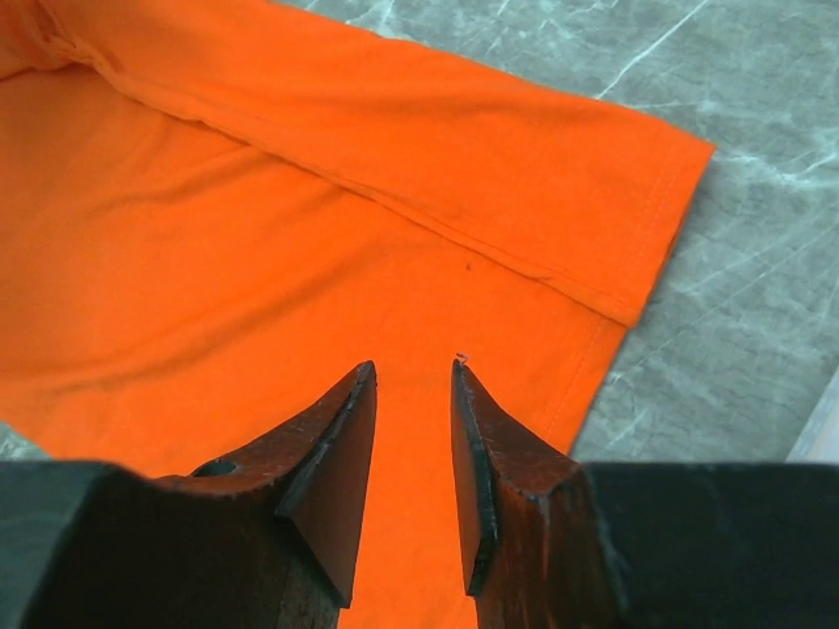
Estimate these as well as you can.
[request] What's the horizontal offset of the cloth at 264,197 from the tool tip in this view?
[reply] Should be 9.7 cm to the left.
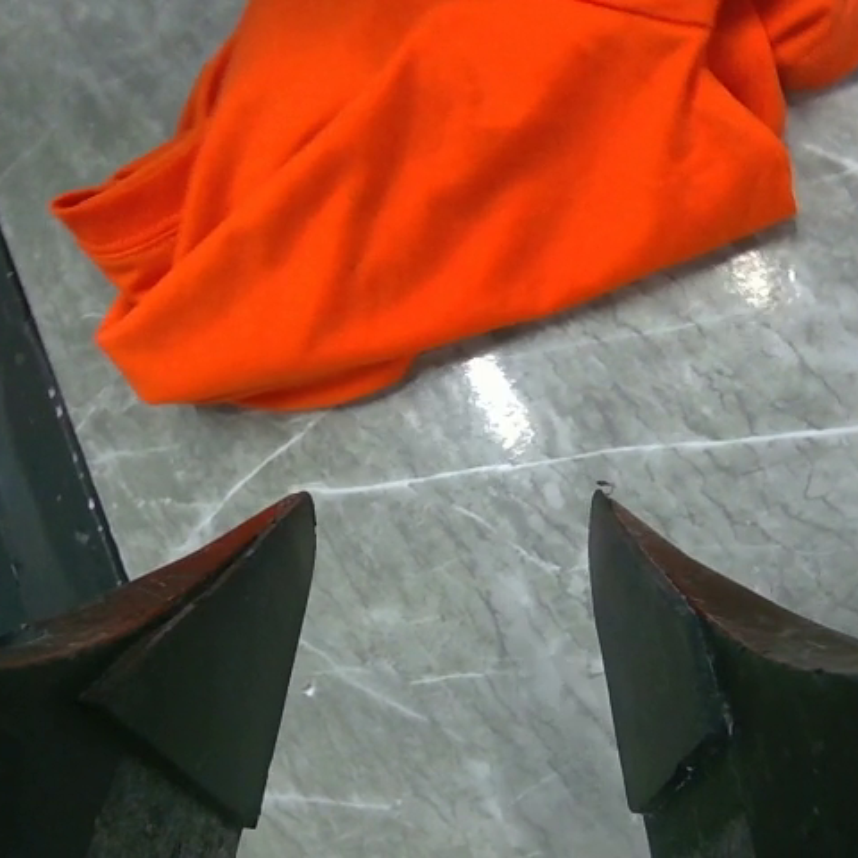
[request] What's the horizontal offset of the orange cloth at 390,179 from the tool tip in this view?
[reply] Should be 2.3 cm to the left.
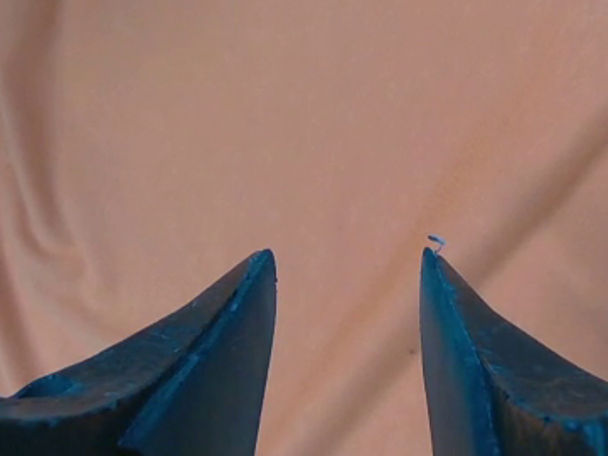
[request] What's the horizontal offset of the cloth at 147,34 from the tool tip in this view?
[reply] Should be 8.9 cm to the left.
